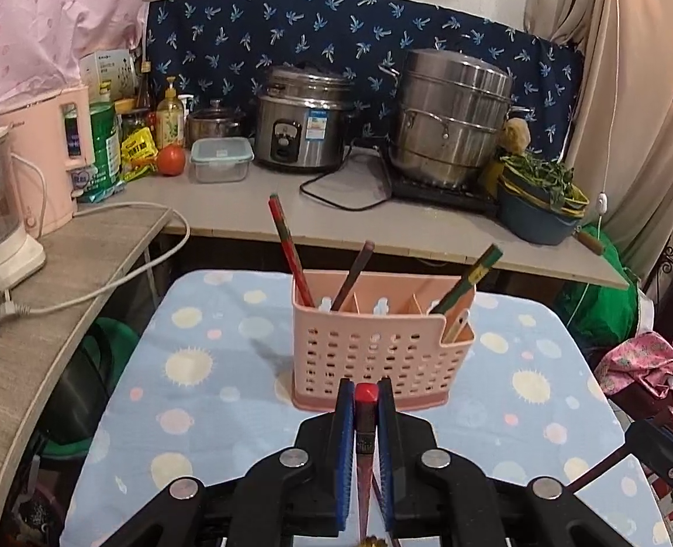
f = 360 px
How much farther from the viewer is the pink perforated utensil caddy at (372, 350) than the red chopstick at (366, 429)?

0.220 m

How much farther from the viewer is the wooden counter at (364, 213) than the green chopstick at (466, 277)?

0.439 m

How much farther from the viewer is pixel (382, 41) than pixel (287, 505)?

0.845 m

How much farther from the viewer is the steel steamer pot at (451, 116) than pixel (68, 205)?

0.180 m

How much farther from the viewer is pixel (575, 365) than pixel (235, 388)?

0.074 m

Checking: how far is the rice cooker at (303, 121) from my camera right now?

0.789 m

